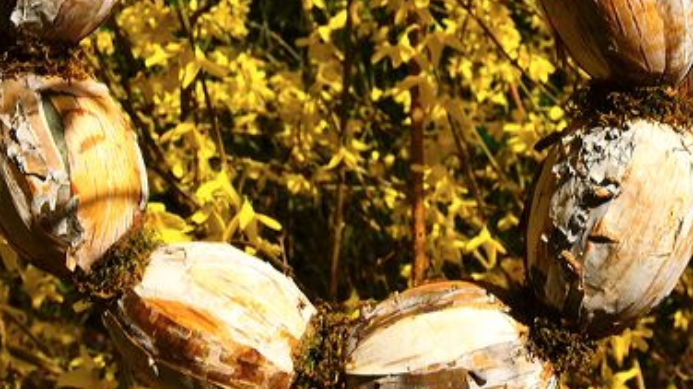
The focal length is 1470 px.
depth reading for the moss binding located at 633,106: 0.493 metres
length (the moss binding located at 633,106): 0.040 metres
